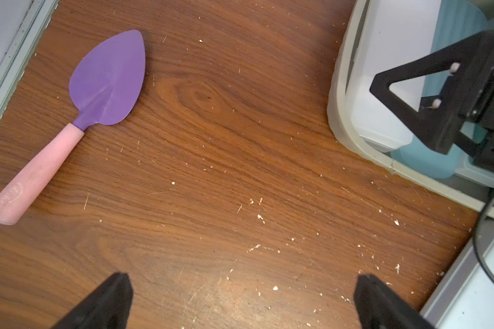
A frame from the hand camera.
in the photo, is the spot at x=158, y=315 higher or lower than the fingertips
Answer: lower
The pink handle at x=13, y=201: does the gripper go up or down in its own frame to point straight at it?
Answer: down
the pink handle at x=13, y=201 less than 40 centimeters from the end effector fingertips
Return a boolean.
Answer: true
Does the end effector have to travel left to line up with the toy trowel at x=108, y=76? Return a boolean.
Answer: true
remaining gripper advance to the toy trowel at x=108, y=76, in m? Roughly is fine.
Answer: 0.20 meters
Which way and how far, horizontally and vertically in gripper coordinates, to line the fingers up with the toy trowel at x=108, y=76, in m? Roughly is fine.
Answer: 0.15 meters left, then 0.03 meters up
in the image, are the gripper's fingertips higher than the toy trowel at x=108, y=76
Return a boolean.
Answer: false
